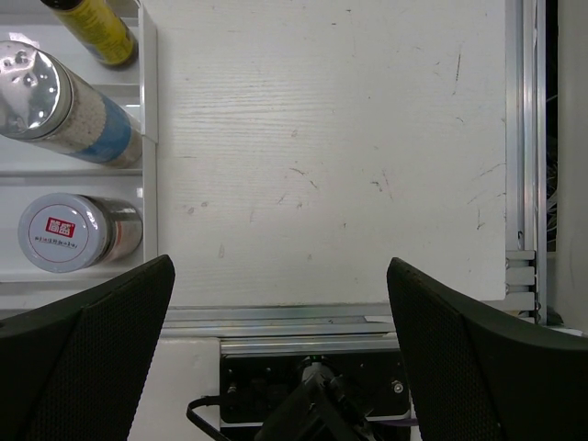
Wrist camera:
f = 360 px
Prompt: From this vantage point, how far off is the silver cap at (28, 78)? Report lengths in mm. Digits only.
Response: 211

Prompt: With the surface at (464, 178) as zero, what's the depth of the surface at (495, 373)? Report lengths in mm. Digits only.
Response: -320

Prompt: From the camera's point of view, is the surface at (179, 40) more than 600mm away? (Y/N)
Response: N

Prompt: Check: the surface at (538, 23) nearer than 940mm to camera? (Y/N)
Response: Y

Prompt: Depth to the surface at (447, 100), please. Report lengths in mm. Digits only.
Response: 387

